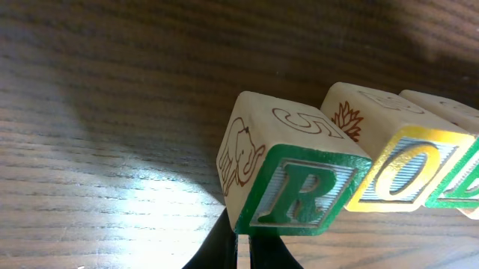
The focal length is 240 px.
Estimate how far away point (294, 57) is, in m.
0.074
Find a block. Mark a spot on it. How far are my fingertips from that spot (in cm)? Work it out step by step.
Where the fingertips would meet: pixel (238, 221), depth ≈ 9.5 cm
Block: pixel (293, 167), depth ≈ 5.7 cm
Forward = object depth - fingertip depth = 5.7 - 9.5 = -3.8 cm
Right of the fingertips ≈ 1.3 cm
Down from the fingertips ≈ -2.6 cm
Straight-line distance = √(forward² + right² + down²) = √((-3.8)² + 1.3² + (-2.6)²) = 4.8 cm
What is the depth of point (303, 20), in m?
0.069
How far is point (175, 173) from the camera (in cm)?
8.7
